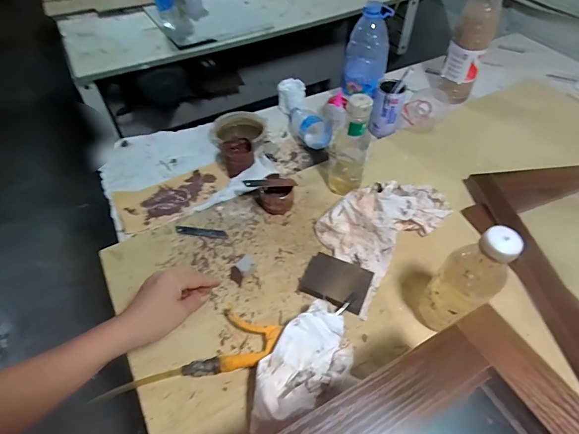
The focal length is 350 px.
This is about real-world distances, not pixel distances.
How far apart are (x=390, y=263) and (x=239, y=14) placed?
1.10m

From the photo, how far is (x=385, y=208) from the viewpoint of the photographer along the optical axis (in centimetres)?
63.9

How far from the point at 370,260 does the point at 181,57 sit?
0.91m

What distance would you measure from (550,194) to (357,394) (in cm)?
64.6

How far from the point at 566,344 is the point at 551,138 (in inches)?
22.78

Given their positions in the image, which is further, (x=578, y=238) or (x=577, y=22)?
(x=577, y=22)

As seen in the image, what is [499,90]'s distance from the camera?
976 millimetres

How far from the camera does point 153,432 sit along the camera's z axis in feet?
1.50

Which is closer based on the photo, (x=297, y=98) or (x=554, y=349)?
(x=554, y=349)

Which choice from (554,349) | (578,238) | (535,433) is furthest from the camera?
(578,238)

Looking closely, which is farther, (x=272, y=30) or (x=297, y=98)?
(x=272, y=30)

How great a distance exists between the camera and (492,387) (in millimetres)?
320

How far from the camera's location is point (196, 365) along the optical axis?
0.48 m

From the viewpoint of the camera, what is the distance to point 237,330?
0.54 m

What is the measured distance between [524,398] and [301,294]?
334mm

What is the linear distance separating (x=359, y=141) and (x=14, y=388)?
55.9 centimetres

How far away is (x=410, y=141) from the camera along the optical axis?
83.9 cm

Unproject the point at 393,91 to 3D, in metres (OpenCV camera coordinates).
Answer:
(0.235, -0.282, 0.793)

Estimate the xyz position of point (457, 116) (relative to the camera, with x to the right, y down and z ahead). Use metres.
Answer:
(0.430, -0.259, 0.904)

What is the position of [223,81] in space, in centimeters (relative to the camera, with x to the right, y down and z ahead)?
(-28.5, -58.6, 153.0)

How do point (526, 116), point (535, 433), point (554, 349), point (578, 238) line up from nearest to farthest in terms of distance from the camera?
point (535, 433) → point (554, 349) → point (578, 238) → point (526, 116)

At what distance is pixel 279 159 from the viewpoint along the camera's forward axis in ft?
2.65

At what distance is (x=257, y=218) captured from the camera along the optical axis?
0.68 m
